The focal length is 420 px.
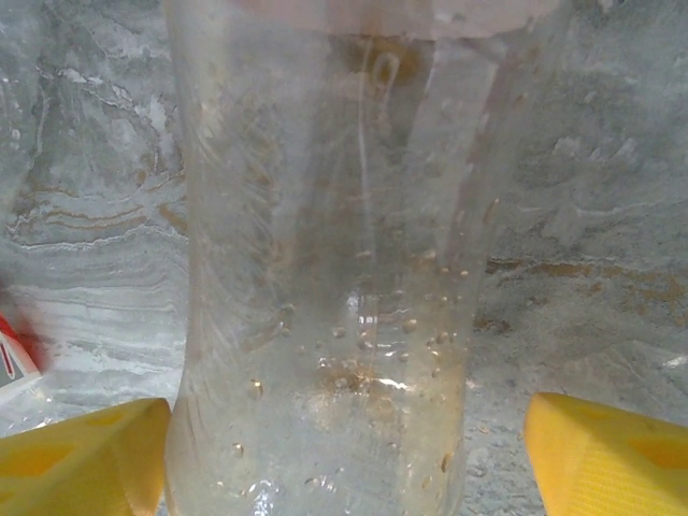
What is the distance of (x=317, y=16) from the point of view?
0.102m

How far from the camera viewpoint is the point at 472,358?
10.9cm

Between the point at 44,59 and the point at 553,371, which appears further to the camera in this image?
the point at 44,59

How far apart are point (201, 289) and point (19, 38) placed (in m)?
0.097

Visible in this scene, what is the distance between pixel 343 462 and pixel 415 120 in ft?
0.288

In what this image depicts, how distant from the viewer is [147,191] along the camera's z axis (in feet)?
0.422

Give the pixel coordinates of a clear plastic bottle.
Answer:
(323, 270)

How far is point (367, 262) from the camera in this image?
112mm

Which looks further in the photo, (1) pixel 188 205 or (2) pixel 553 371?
(1) pixel 188 205

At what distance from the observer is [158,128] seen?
0.402 feet

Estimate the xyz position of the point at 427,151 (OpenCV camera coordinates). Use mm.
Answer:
(20, -26, 102)

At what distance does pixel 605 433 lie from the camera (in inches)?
2.76

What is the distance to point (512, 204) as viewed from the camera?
0.098m

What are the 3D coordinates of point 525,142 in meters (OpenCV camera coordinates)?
(0.041, -0.026, 0.095)

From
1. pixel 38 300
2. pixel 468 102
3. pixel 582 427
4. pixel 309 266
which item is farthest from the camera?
pixel 38 300

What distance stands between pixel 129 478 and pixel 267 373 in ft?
0.143

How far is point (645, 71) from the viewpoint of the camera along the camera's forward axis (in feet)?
0.280

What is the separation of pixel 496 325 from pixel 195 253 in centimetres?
8.9
